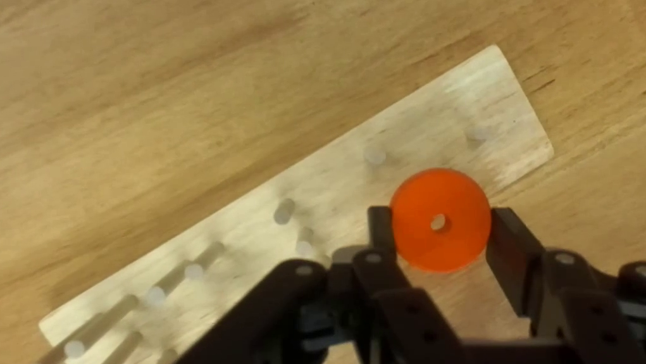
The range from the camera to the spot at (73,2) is 7.5 inches.
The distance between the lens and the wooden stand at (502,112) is 7.4 inches.
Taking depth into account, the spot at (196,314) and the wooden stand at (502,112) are 5.9 inches apart.
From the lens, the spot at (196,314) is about 7.6 inches away.
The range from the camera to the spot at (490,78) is 7.3 inches.
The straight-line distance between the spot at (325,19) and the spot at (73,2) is 3.9 inches.
